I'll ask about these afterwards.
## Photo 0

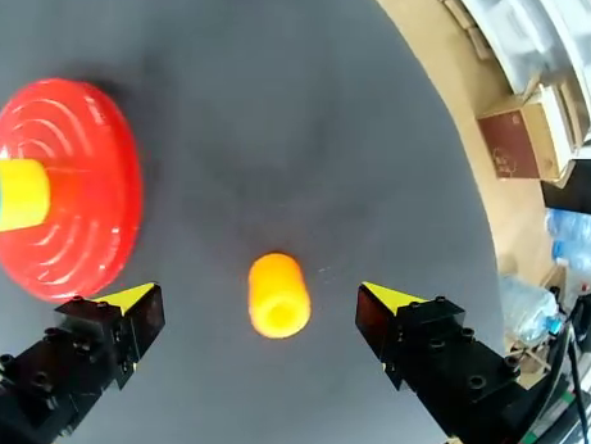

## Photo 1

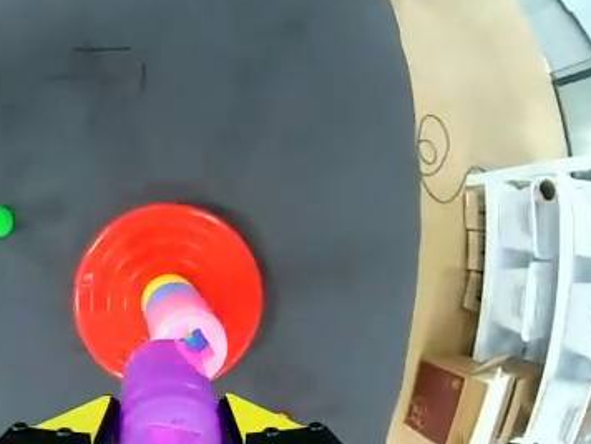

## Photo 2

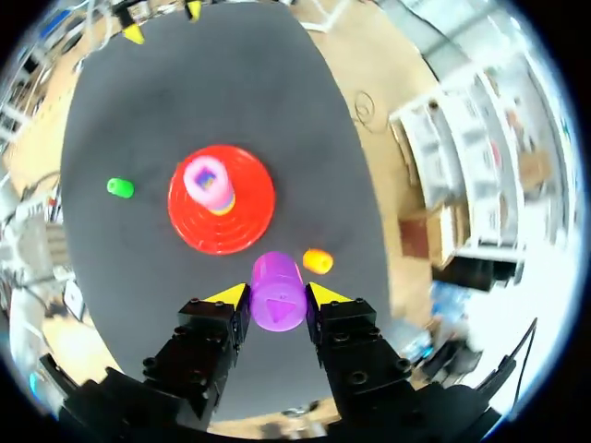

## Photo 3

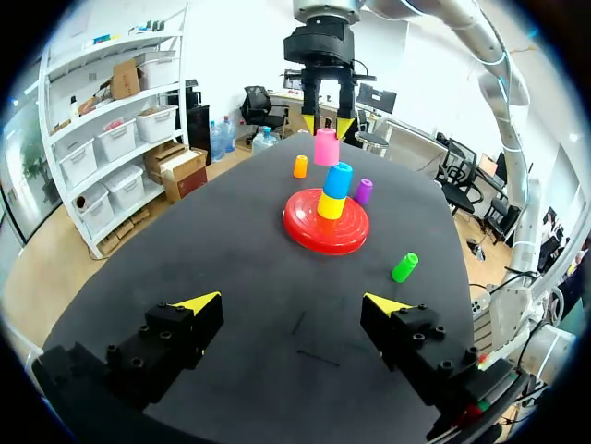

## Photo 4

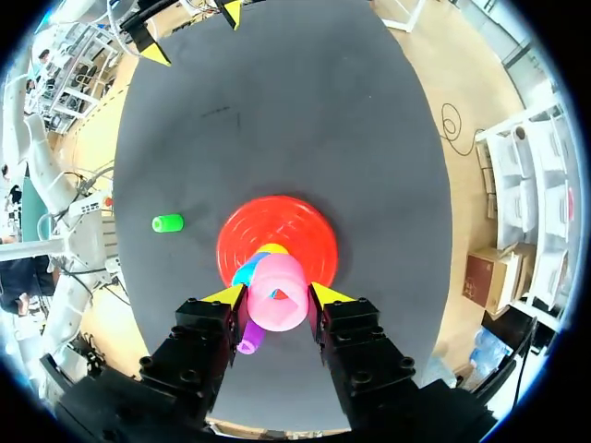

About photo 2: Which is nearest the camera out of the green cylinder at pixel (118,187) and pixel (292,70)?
green cylinder at pixel (118,187)
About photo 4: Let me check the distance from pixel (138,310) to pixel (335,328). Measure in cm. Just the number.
51.3
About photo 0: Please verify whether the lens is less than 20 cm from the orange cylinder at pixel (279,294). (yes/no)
Yes
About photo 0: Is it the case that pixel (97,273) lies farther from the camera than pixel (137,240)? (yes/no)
No
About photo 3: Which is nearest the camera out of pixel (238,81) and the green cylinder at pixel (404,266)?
green cylinder at pixel (404,266)
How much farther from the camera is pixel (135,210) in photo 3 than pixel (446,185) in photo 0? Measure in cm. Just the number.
97.7
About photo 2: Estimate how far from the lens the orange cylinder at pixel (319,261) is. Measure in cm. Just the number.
29.4
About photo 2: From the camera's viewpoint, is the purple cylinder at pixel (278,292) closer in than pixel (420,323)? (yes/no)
Yes
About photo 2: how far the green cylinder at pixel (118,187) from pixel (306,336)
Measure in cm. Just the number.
43.7
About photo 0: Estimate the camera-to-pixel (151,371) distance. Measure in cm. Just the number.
18.4
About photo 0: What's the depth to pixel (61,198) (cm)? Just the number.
12.7
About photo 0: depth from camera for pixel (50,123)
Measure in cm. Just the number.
11.7
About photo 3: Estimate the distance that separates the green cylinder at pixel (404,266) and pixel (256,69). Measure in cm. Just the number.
316.3
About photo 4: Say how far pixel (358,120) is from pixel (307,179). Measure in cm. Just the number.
12.2
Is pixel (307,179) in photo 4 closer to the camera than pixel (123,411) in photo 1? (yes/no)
No
